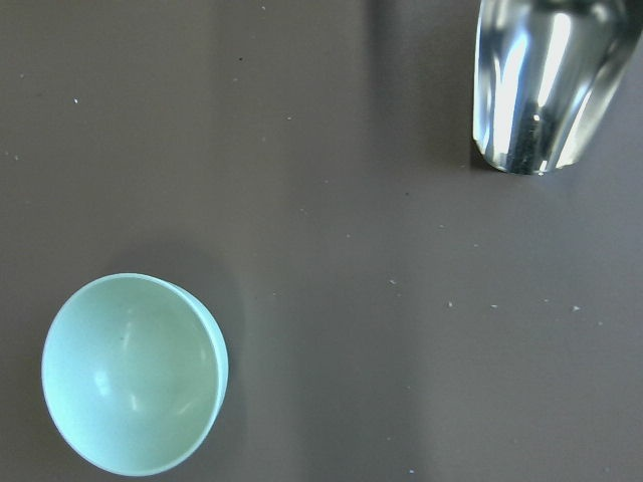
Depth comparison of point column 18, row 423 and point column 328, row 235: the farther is point column 18, row 423.
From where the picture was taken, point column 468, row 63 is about 329 mm away.
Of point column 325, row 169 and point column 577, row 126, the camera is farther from point column 325, row 169.
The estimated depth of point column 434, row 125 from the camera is 333 mm.
